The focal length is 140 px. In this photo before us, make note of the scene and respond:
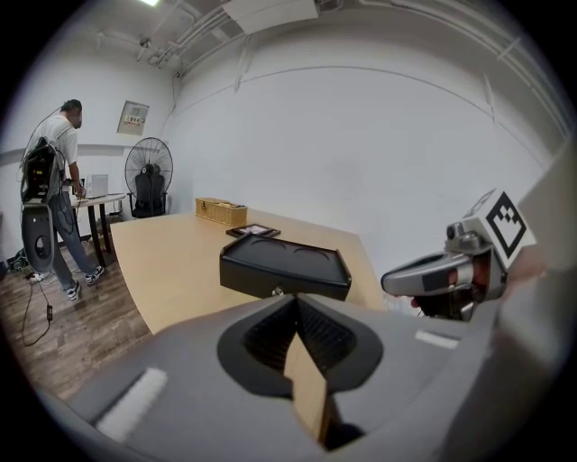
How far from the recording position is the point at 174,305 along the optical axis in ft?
0.56

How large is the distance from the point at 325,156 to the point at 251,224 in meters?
0.70

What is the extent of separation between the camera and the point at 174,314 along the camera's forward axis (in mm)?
156

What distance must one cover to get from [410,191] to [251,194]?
49.04 inches

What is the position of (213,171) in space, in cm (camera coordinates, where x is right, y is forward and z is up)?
(-84.3, 130.4, 63.9)

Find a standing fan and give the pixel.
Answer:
[148,171]

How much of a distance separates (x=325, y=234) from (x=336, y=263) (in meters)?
0.51

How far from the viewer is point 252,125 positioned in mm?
1040

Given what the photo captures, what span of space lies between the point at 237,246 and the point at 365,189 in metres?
0.89

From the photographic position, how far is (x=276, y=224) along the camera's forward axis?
806 millimetres

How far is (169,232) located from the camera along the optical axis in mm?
421

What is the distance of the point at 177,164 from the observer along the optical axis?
1.58 metres

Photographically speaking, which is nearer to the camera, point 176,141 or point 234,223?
point 234,223

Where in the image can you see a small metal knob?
[277, 292]

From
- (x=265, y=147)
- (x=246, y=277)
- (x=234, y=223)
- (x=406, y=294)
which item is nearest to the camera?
(x=406, y=294)

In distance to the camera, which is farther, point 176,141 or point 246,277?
point 176,141

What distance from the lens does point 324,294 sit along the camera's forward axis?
8.57 inches

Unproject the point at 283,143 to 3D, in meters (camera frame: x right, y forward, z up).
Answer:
(-0.055, 0.976, 0.697)

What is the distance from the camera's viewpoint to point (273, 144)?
39.68 inches
